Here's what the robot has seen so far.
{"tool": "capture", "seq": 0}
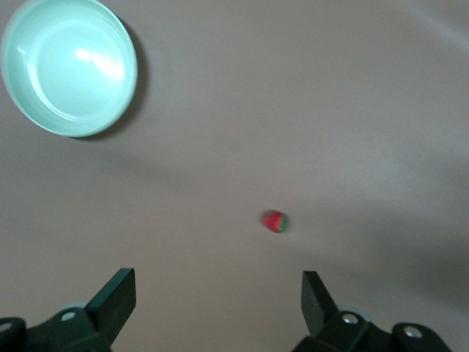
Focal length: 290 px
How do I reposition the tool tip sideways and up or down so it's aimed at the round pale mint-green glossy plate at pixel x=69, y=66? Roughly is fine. Left by 0.24 meters, up by 0.21 meters
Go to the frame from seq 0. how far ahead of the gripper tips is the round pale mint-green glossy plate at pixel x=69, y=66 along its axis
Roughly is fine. 0.28 meters
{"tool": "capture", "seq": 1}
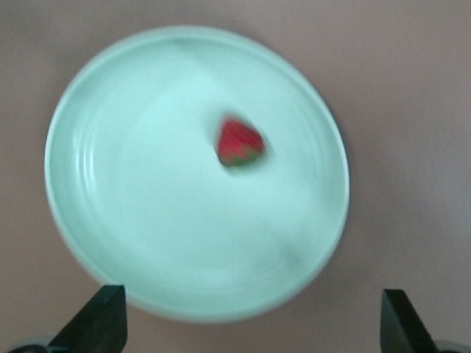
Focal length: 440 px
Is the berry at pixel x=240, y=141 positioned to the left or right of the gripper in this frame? Left
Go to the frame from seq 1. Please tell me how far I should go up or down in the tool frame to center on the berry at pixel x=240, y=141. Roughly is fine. Up by 0.06 meters
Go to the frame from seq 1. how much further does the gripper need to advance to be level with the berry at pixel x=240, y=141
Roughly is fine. 0.12 meters
